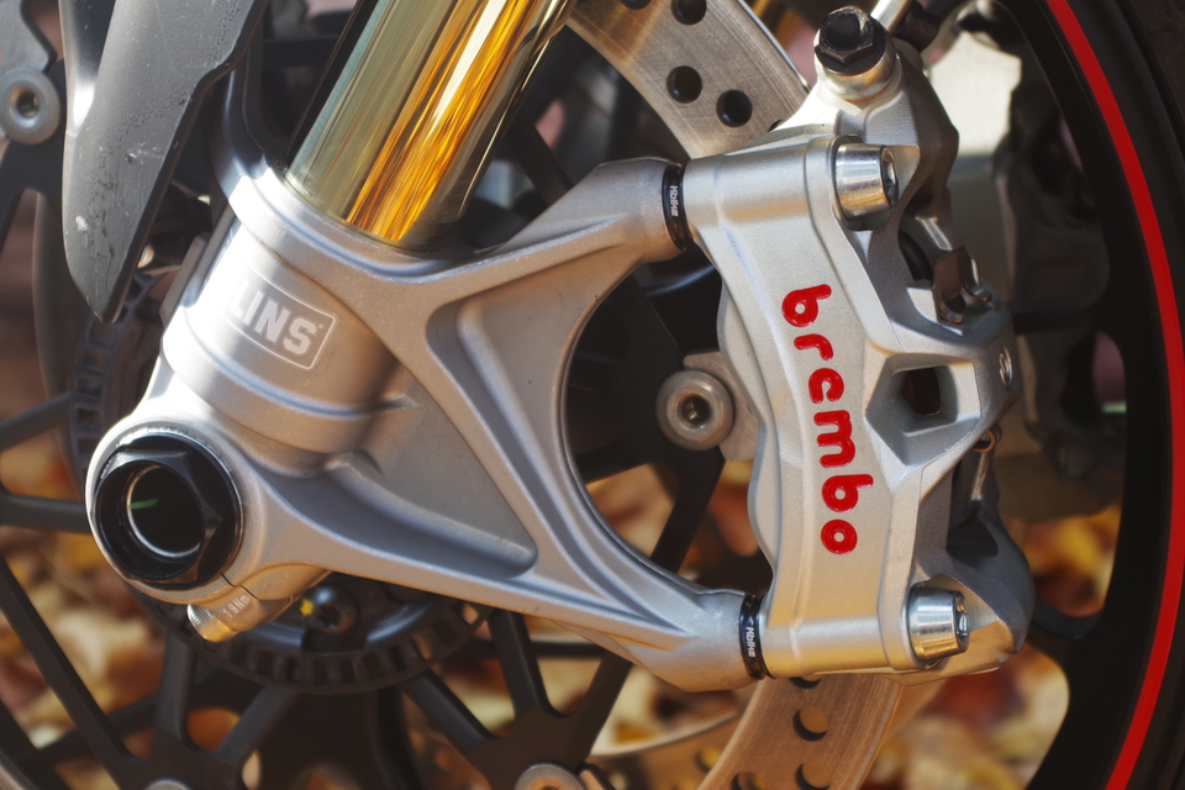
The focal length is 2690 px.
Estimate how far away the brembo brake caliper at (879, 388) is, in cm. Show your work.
Edges: (828, 16), (938, 679)
Actual span: about 15.2 cm
Apparent span = sqrt((938 - 828)^2 + (679 - 16)^2) = 672 px
Depth = focal length * actual span / apparent span = 2690 * 15.2 / 672 = 60.8 cm
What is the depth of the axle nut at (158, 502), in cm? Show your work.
Edges: (167, 434), (167, 588)
Actual span: about 3.5 cm
Apparent span = 588 - 434 = 154 px
Depth = focal length * actual span / apparent span = 2690 * 3.5 / 154 = 61.1 cm
